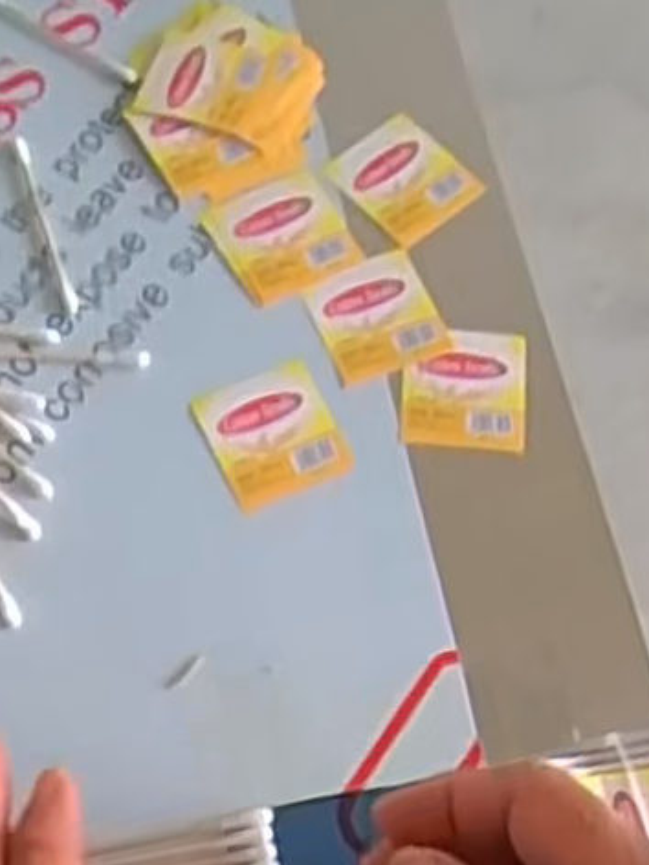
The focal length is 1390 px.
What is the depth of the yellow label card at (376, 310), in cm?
46.0
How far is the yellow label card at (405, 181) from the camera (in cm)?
48.2
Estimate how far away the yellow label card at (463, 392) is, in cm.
45.0
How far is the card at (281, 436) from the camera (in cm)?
44.3
